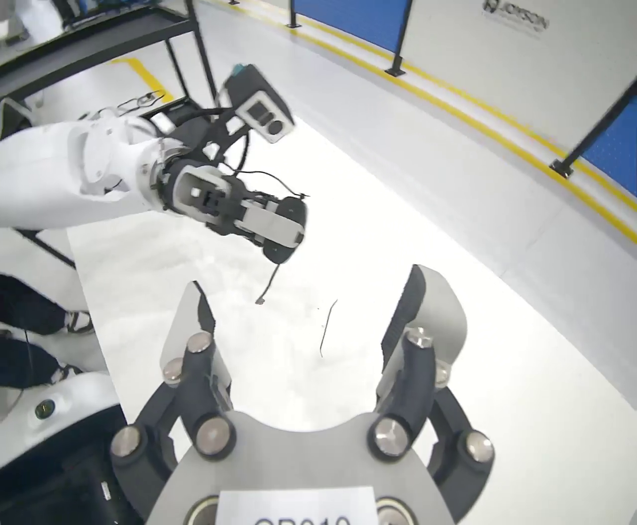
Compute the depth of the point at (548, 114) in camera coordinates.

141.8 centimetres

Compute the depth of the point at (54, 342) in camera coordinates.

95.6 centimetres

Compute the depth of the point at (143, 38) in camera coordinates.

62.1 centimetres

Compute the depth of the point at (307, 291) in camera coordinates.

39.3 centimetres

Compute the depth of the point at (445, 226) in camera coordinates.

126.9 centimetres

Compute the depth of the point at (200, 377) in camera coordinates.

7.1 centimetres

